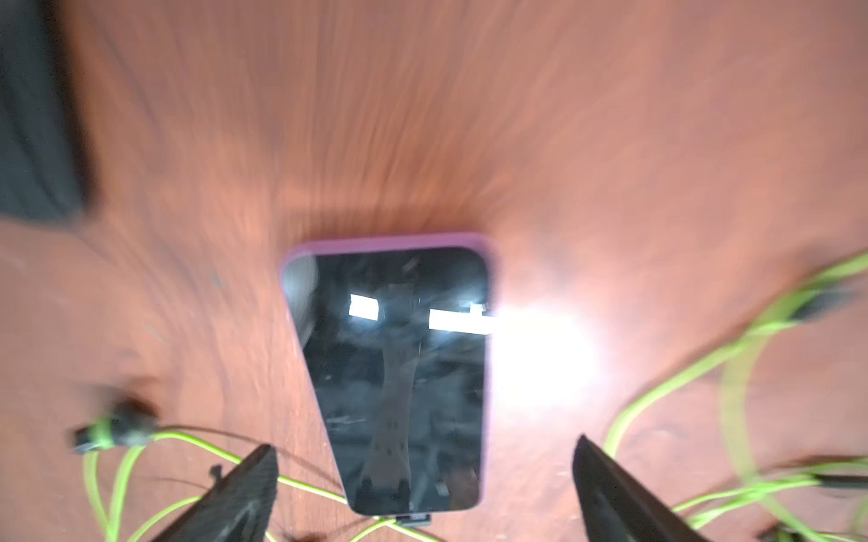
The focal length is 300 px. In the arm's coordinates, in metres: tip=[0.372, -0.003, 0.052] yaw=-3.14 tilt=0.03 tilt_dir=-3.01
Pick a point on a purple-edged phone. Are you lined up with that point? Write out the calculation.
Purple-edged phone: at (387, 300)
Going straight down, the gripper lands at: (425, 369)
Gap right in the image ≈ -0.014 m
Gap up in the image ≈ 0.031 m
Image right, in the arm's axes = (cos(yaw), sin(yaw)) = (cos(-3.14), sin(-3.14)) = (-1.000, -0.002)
Image up, in the arm's axes = (-sin(yaw), cos(yaw)) = (0.002, -1.000)
Move = gap right × image right + gap up × image up = -0.014 × (-1.000, -0.002) + 0.031 × (0.002, -1.000) = (0.014, -0.031) m
Target = tip + move = (0.372, -0.003) + (0.014, -0.031) = (0.386, -0.034) m
Length of the move = √(0.014² + (-0.031)²) = 0.034 m
Lined up (within 0.02 m)? 0.034 ≥ 0.02, so no
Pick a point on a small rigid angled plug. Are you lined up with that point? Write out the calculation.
Small rigid angled plug: at (128, 427)
Going straight down, the gripper lands at: (425, 369)
Gap right in the image ≈ -0.126 m
Gap up in the image ≈ -0.023 m
Image right, in the arm's axes = (cos(yaw), sin(yaw)) = (cos(-3.14), sin(-3.14)) = (-1.000, -0.002)
Image up, in the arm's axes = (-sin(yaw), cos(yaw)) = (0.002, -1.000)
Move = gap right × image right + gap up × image up = -0.126 × (-1.000, -0.002) + (-0.023) × (0.002, -1.000) = (0.126, 0.023) m
Target = tip + move = (0.372, -0.003) + (0.126, 0.023) = (0.498, 0.020) m
Length of the move = √(0.126² + 0.023²) = 0.128 m
Lined up (within 0.02 m)? 0.128 ≥ 0.02, so no
